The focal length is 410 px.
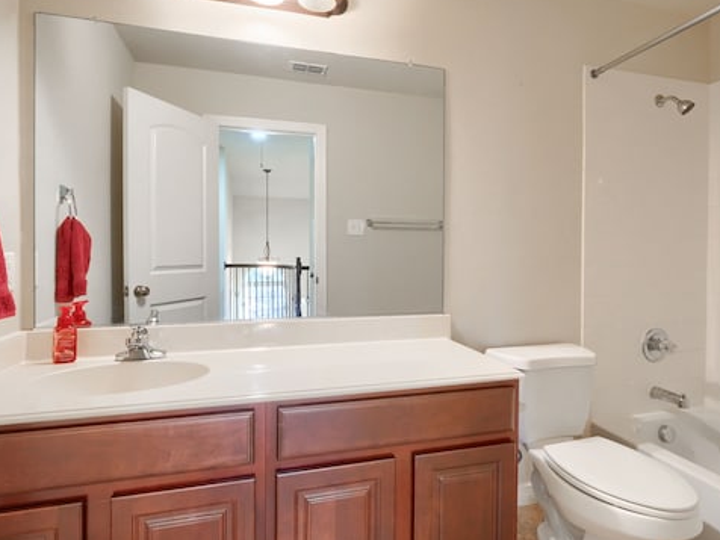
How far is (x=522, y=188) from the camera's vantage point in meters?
1.84

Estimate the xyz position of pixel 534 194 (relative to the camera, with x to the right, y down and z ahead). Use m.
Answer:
(0.83, -0.36, 1.85)

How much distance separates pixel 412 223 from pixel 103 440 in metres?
1.26

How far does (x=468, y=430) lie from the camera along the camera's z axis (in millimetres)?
1269

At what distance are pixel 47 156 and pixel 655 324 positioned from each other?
2745 mm

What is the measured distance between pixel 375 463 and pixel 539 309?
113cm

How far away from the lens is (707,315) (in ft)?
6.99

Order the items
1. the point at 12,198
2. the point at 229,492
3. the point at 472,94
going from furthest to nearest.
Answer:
the point at 472,94 → the point at 12,198 → the point at 229,492

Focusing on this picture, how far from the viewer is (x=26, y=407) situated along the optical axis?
40.0 inches

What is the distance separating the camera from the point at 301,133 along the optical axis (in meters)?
1.63

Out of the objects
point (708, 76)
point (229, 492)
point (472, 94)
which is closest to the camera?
point (229, 492)

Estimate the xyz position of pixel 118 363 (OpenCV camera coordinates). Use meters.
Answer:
(-0.79, 0.30, 1.39)

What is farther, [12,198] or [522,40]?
[522,40]

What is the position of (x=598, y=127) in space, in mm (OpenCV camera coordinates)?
(1174, -701, 1906)

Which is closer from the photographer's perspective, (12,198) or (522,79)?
(12,198)

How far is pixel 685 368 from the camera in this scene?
6.90 feet

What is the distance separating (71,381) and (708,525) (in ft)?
7.33

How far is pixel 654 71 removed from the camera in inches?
79.0

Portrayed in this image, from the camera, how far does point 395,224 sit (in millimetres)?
1733

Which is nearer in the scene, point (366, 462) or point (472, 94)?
point (366, 462)

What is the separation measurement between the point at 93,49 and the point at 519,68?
1.71m

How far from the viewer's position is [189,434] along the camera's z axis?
1066mm

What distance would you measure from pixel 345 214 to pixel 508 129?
2.79 feet
